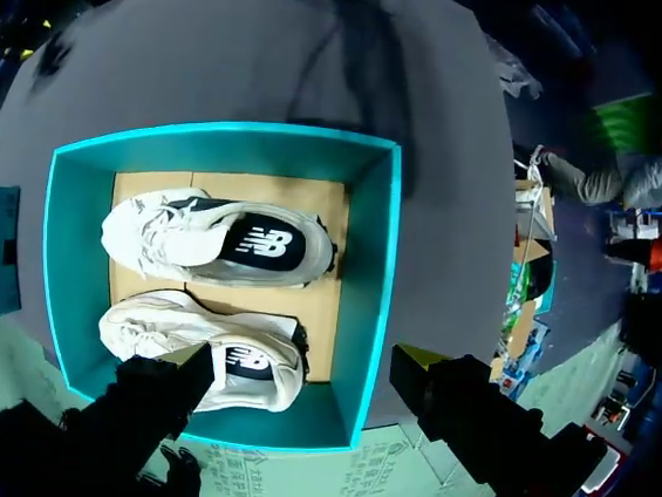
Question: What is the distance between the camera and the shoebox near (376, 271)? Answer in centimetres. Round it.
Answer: 21 cm

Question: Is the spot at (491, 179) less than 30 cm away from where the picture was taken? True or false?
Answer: false

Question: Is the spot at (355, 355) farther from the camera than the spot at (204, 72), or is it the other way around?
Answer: the spot at (204, 72)

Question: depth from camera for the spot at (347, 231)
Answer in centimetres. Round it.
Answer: 32 cm

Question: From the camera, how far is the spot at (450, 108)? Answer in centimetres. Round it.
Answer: 35 cm

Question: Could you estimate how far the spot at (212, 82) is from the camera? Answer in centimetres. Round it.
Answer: 28 cm

